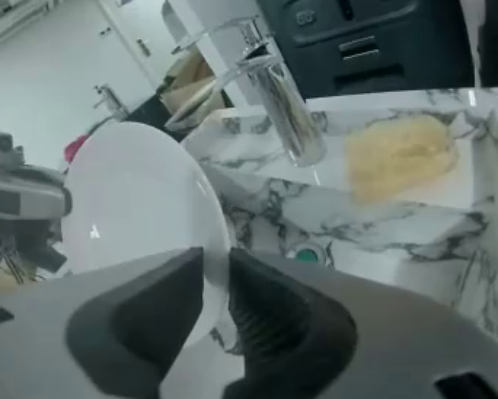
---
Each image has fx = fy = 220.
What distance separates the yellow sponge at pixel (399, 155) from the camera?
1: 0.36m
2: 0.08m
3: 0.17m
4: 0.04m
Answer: 3: 0.17m
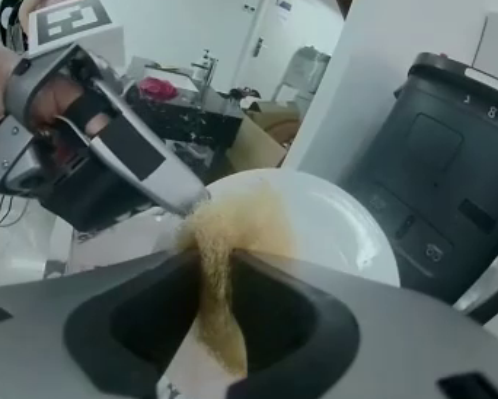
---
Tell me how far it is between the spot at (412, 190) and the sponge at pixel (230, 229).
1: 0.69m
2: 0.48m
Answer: 1: 0.69m
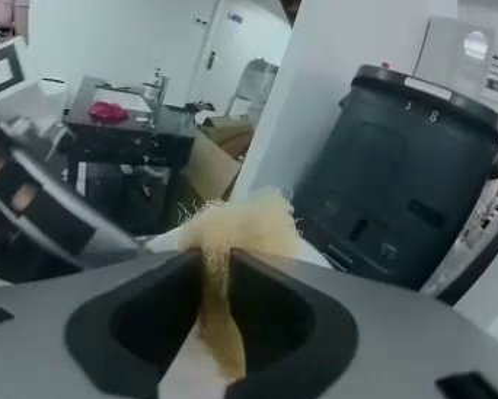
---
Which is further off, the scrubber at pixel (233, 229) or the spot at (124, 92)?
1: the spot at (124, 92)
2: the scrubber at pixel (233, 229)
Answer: 1: the spot at (124, 92)
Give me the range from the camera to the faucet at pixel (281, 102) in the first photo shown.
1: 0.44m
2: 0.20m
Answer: 2: 0.20m
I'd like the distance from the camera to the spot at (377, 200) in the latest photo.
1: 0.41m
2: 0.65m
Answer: 2: 0.65m
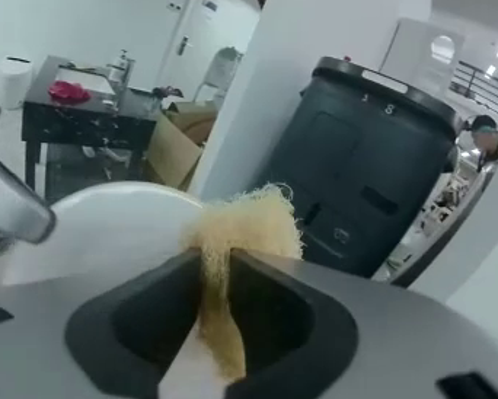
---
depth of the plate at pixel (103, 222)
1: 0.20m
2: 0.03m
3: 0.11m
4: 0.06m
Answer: 3: 0.11m
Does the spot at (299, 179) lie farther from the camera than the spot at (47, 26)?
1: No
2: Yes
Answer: 1: No
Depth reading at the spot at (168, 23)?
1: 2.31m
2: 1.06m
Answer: 1: 2.31m
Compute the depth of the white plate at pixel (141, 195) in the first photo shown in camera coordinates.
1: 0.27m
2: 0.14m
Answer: 2: 0.14m
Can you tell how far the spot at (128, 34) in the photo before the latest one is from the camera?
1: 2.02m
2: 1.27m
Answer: 1: 2.02m
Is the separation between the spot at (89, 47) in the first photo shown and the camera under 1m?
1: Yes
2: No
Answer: 2: No
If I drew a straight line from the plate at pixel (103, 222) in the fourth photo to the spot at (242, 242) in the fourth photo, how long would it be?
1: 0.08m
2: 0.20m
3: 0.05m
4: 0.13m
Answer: 1: 0.08m
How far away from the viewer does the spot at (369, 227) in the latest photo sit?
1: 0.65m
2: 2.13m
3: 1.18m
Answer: 1: 0.65m
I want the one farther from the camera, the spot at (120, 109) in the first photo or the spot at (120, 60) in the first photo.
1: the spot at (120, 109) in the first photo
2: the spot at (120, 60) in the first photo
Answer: 2: the spot at (120, 60) in the first photo
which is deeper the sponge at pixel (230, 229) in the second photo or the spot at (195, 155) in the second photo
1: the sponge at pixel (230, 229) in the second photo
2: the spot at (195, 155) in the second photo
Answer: 2: the spot at (195, 155) in the second photo
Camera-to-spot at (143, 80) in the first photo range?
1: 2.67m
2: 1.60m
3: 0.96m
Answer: 1: 2.67m
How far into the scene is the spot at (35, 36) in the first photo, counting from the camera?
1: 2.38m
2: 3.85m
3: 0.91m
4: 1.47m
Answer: 4: 1.47m
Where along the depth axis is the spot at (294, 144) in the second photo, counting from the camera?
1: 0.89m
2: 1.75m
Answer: 1: 0.89m
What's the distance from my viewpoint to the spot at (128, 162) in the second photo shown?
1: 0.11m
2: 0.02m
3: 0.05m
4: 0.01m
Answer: 1: 0.11m
